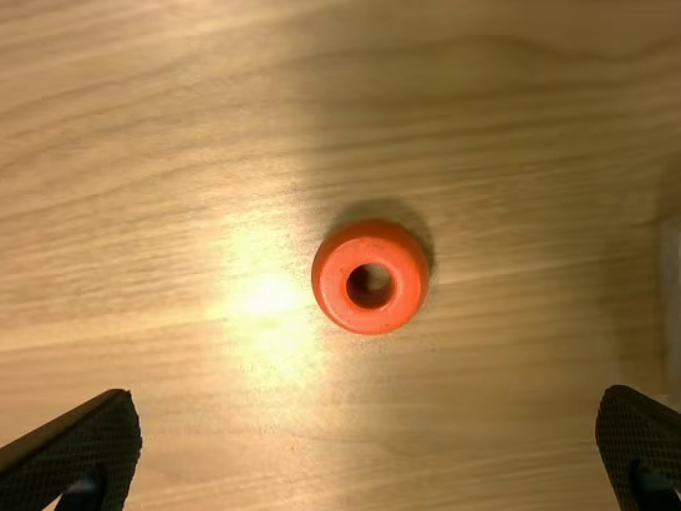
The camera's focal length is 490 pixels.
Input: The spot at pixel (408, 429) — depth? No need to be exact. Reply in plain English.
Output: Somewhere near 213 mm.
Input: Camera-to-spot at pixel (247, 97) range? No need to be exact. Reply in plain English.
Output: It's about 178 mm away.
Input: Compute the norm of the vector from the spot at pixel (238, 415) to the spot at pixel (473, 307). No need to be exact. Reply in plain English.
Output: Best guess: 113 mm.
Input: How far into the scene is the spot at pixel (648, 256), counting from the camera? No need to be exact. Reply in plain English.
Output: About 183 mm.
Input: What's the range from the camera to the spot at pixel (238, 415)? No need to be exact. Reply in plain English.
Output: That's 218 mm.
